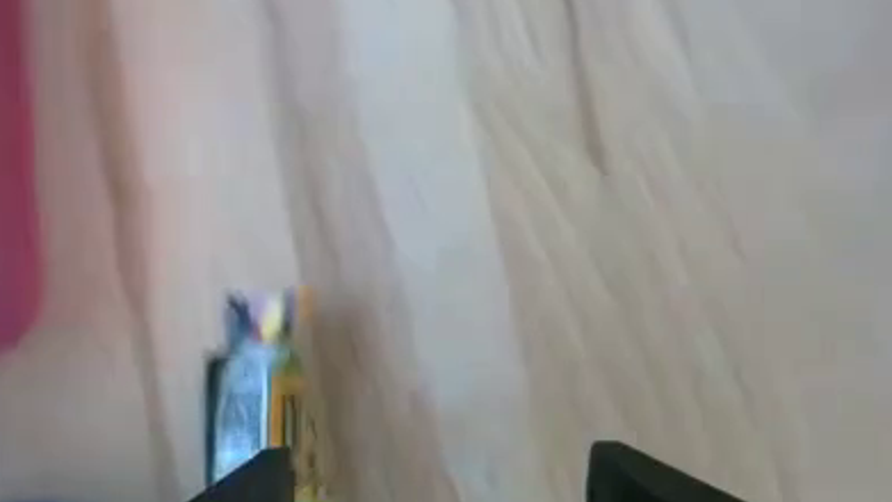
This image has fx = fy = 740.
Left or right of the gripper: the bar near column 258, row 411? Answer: Confirmed: left.
